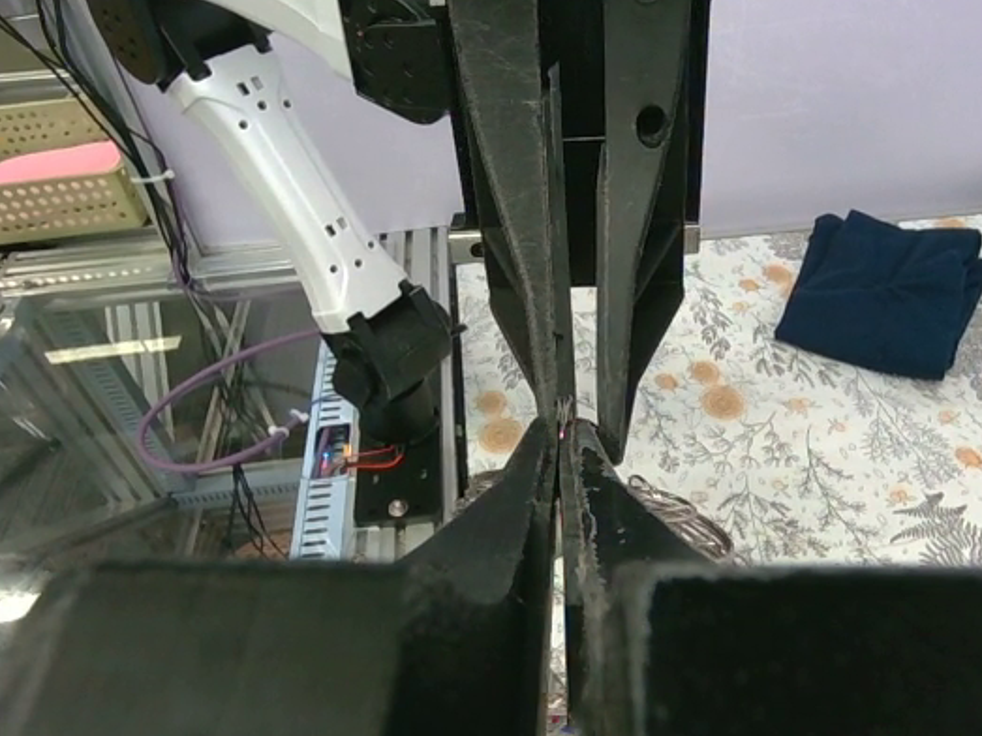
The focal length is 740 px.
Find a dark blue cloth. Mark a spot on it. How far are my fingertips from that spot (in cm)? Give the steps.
Where the fingertips would meet: pixel (562, 432), depth ≈ 14.9 cm
Dark blue cloth: pixel (887, 295), depth ≈ 71.8 cm
Ahead = object depth − fingertip depth = 71.8 − 14.9 = 56.9 cm
Right of the fingertips ≈ 31.6 cm
Down from the fingertips ≈ -6.3 cm
Straight-line distance = √(ahead² + right² + down²) = √(56.9² + 31.6² + (-6.3)²) = 65.4 cm
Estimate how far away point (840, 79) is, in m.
0.81
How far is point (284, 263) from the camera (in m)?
0.83
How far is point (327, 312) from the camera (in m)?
0.52
